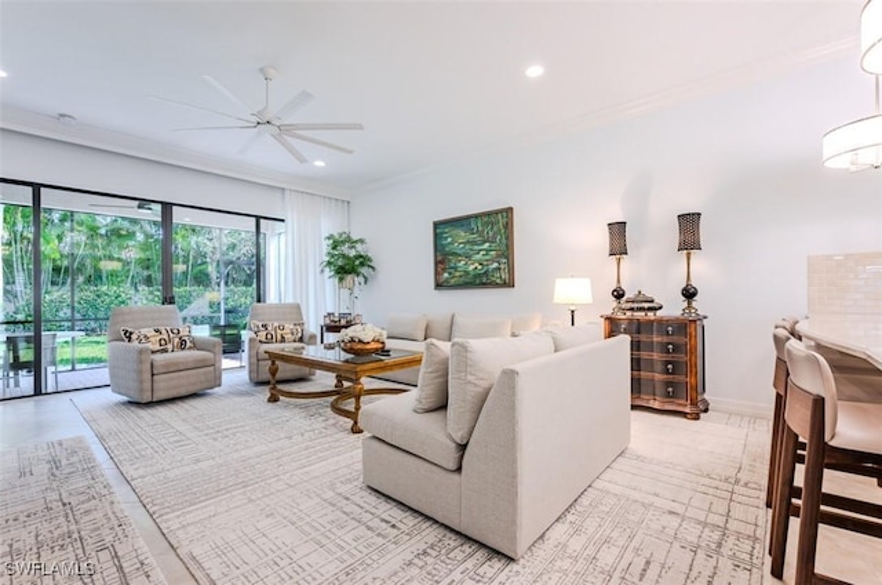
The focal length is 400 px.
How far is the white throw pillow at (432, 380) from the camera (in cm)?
191.8
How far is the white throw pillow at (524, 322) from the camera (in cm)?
416.0
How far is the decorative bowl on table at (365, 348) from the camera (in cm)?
335.0
